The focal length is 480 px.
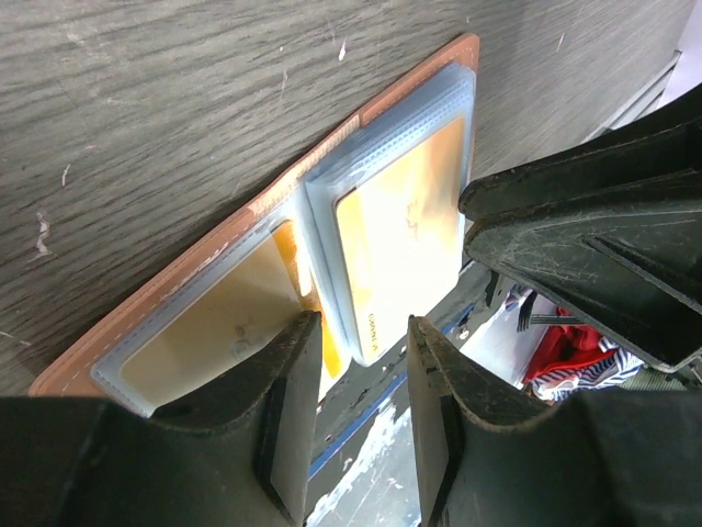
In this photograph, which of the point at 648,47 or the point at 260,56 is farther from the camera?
the point at 648,47

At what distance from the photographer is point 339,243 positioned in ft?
0.438

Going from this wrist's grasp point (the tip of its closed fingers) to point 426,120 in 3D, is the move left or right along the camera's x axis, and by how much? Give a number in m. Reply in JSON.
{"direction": "right", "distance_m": 0.019}

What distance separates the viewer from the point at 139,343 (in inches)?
4.15

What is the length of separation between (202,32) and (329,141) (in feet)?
0.152

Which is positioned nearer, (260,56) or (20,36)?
(20,36)

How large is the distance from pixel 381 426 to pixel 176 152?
0.227 metres

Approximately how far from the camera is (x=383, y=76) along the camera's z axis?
5.32 inches

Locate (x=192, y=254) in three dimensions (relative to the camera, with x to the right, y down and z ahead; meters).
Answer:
(-0.036, -0.002, 0.109)

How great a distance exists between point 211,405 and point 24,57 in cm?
5.9

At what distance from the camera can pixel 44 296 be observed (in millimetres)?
90

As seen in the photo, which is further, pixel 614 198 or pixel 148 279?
pixel 614 198

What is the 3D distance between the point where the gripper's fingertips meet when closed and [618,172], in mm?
99

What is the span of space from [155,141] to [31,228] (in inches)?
1.03

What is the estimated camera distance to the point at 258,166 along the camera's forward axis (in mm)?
115

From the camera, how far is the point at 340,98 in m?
0.126

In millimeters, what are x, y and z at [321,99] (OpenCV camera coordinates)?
(-7, -42, 121)

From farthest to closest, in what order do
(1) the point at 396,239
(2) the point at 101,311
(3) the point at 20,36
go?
(1) the point at 396,239 > (2) the point at 101,311 > (3) the point at 20,36

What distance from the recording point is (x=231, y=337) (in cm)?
12.6

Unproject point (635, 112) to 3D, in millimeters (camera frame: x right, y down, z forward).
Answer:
(289, -153, 466)

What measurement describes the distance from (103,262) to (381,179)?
73mm

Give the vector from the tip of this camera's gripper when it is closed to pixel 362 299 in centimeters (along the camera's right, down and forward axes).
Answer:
(0.0, -0.7, 0.8)

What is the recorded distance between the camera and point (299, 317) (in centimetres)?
13.9

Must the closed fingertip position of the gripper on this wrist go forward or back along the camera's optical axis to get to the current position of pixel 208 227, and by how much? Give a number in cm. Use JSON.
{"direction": "back", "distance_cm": 3.7}

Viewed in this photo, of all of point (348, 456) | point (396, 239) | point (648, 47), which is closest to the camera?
point (396, 239)

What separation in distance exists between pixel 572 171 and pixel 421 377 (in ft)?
0.323

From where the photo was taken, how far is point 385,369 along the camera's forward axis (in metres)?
0.248
